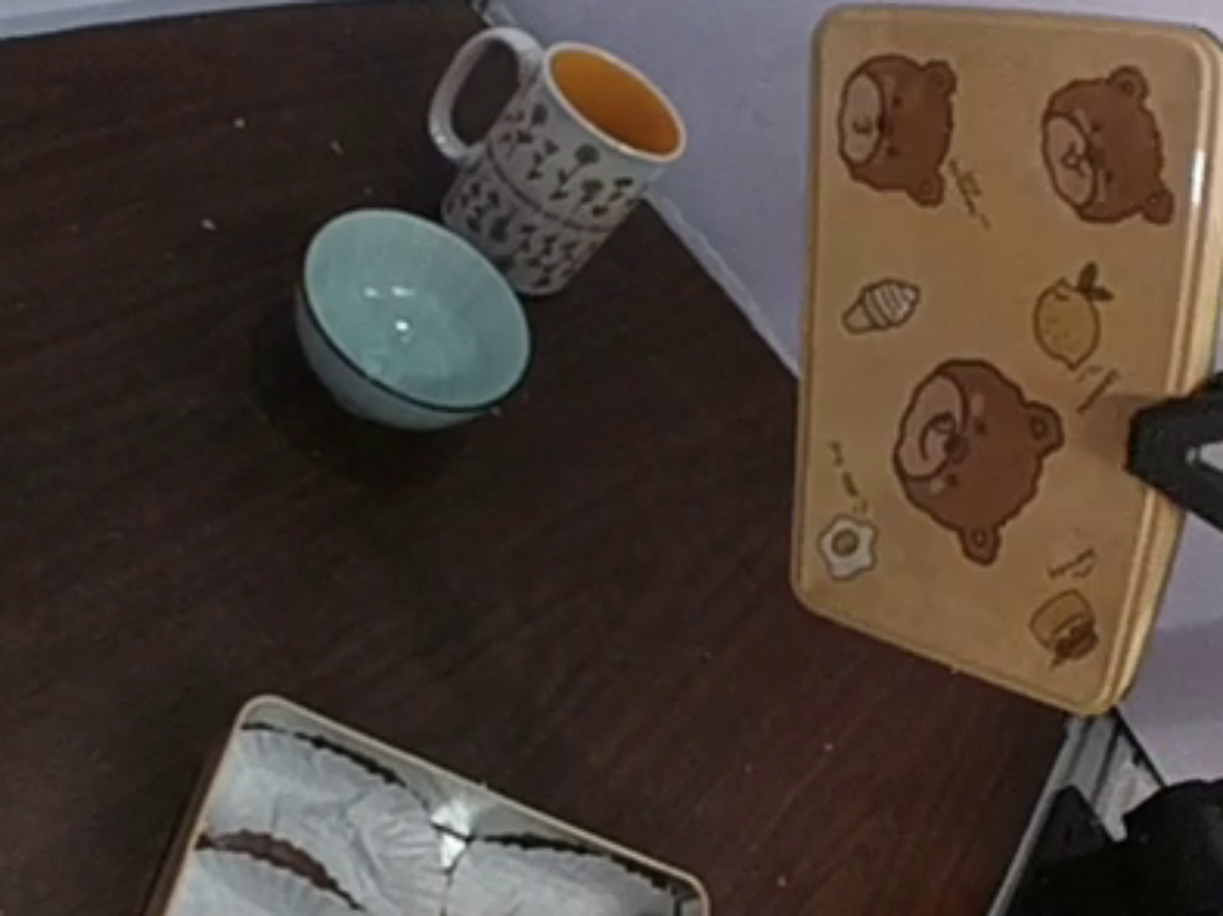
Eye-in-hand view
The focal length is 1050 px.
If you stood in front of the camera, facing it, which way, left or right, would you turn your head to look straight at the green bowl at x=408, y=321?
right
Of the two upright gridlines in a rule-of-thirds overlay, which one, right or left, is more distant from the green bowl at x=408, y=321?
right
